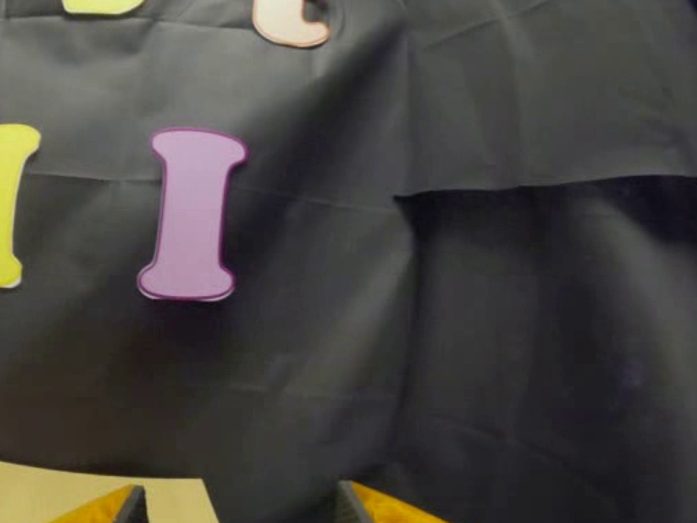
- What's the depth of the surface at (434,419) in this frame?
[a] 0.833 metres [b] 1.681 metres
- [a] 0.833 metres
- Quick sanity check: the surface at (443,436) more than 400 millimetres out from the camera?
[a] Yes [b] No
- [a] Yes
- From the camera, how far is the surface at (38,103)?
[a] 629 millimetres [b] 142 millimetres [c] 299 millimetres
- [a] 629 millimetres
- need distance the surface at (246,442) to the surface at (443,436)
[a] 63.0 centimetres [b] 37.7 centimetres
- [b] 37.7 centimetres
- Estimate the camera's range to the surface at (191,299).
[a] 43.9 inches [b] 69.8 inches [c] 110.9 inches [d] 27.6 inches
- [d] 27.6 inches
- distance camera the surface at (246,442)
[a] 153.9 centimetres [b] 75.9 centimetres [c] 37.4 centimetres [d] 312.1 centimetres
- [b] 75.9 centimetres
